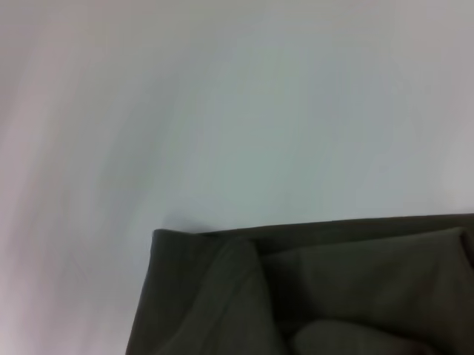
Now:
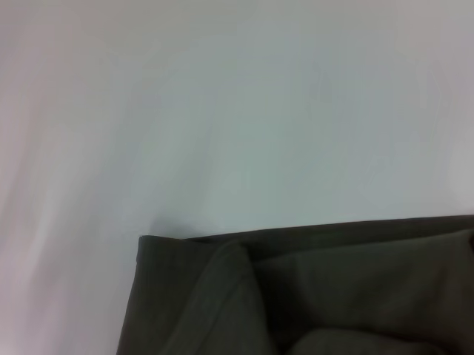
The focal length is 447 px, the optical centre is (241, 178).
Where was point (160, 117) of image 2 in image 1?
[174, 118]
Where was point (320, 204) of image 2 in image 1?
[323, 202]
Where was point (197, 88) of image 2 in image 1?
[209, 91]
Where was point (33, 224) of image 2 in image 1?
[53, 218]
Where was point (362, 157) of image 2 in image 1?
[364, 159]
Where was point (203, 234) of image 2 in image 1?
[213, 229]
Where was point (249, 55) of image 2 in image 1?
[259, 60]
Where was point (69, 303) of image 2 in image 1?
[86, 293]
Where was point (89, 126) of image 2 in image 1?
[107, 125]
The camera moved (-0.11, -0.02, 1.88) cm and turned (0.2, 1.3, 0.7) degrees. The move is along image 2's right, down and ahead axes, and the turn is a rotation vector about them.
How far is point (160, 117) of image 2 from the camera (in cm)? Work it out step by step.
In image 1: (174, 118)
Lens distortion: small
Corrected for the turn = (174, 118) rotated by (-0.2, -1.3, -0.7) degrees = (163, 120)
Shift in x = 163 - 160 = 3 px, too small to triangulate
Estimated depth ≈ 37.8 cm
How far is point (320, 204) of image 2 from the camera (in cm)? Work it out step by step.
In image 1: (323, 202)
Lens distortion: small
Corrected for the turn = (323, 202) rotated by (-0.2, -1.3, -0.7) degrees = (313, 203)
Shift in x = 313 - 320 = -7 px, too small to triangulate
Estimated depth ≈ 27.5 cm
